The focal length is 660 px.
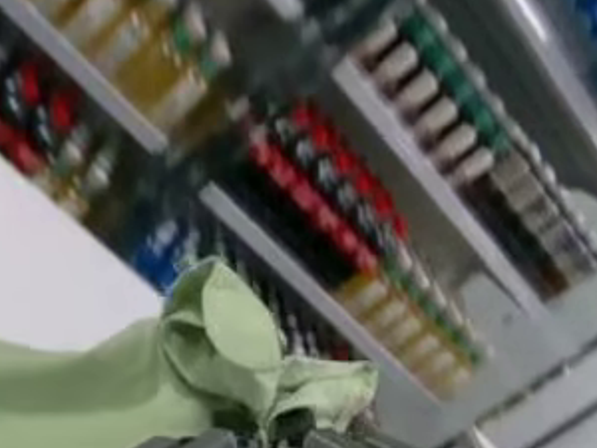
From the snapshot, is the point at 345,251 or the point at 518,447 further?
the point at 518,447

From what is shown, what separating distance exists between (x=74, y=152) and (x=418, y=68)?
708 millimetres

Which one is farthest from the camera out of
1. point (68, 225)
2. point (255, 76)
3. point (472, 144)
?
point (472, 144)

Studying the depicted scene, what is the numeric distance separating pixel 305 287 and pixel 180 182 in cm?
39.6

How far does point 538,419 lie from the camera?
289.4cm

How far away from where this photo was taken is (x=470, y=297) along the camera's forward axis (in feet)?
6.386

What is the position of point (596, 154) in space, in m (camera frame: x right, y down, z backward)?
(0.679, -0.157, -1.612)

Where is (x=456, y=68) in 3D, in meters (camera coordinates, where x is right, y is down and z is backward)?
(0.315, -0.313, -1.398)

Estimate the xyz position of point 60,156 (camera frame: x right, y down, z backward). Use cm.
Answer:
(-46.6, -13.2, -124.6)

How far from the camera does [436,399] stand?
1701mm

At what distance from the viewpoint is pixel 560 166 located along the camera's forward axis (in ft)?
6.126

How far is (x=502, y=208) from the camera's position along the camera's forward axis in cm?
155.9

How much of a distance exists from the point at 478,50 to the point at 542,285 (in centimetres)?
59.4

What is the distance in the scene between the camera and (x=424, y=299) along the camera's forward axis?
1.576 m

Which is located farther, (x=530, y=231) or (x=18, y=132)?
(x=530, y=231)

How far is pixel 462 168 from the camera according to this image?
1484mm

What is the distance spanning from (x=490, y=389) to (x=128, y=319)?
4.425 feet

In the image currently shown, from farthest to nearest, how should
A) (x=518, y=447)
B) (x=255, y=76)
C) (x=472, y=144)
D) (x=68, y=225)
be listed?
1. (x=518, y=447)
2. (x=472, y=144)
3. (x=255, y=76)
4. (x=68, y=225)

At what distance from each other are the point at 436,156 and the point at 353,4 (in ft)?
1.414

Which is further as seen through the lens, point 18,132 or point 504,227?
point 504,227

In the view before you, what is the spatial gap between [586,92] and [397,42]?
0.432 metres

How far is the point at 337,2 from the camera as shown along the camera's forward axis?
117.4 centimetres

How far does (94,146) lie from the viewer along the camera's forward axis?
1356 mm
